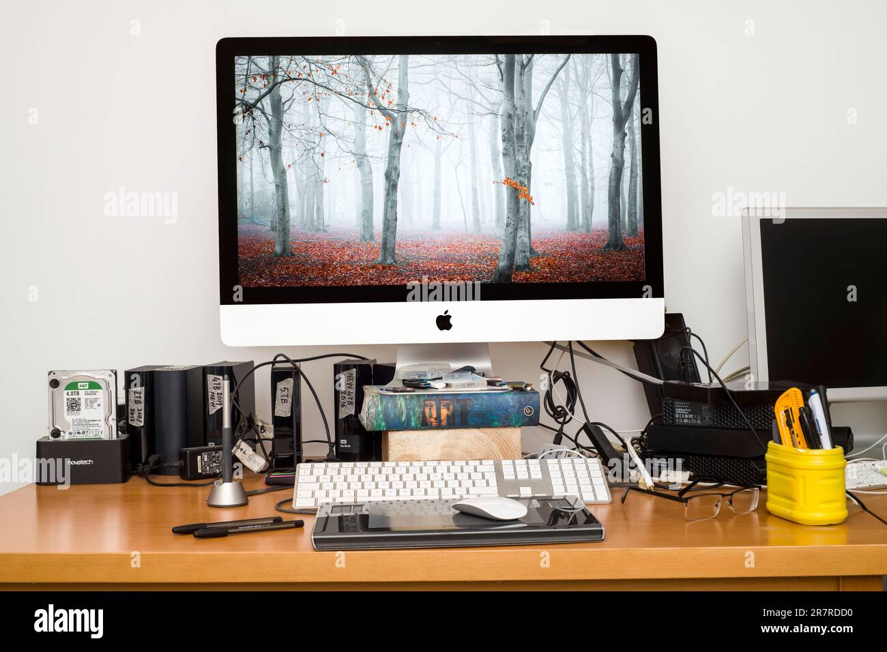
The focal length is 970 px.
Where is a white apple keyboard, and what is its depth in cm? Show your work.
Position in the image: (447, 481)
Endpoints: (295, 483), (604, 478)
Apparent size = √((604 − 295)² + (483 − 478)²) = 309 px
Actual size ≈ 41.0 cm
Depth = focal length × actual size ÷ apparent size = 970 × 41.0 ÷ 309 = 128.7 cm
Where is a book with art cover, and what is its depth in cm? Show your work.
Position in the image: (447, 409)
Endpoints: (362, 409), (537, 409)
Apparent size = 537 − 362 = 175 px
Actual size ≈ 25.3 cm
Depth = focal length × actual size ÷ apparent size = 970 × 25.3 ÷ 175 = 140.2 cm
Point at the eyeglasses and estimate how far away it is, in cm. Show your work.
Position in the image: (707, 501)
Endpoints: (621, 498), (757, 503)
Apparent size = √((757 − 621)² + (503 − 498)²) = 136 px
Actual size ≈ 17.4 cm
Depth = focal length × actual size ÷ apparent size = 970 × 17.4 ÷ 136 = 124.1 cm
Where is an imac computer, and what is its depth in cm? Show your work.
Position in the image: (440, 189)
Endpoints: (220, 192), (656, 189)
Apparent size = √((656 − 220)² + (192 − 189)²) = 436 px
Actual size ≈ 67.9 cm
Depth = focal length × actual size ÷ apparent size = 970 × 67.9 ÷ 436 = 151.1 cm
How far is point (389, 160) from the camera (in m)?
1.518
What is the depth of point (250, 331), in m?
1.472
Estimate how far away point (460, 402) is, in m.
1.400
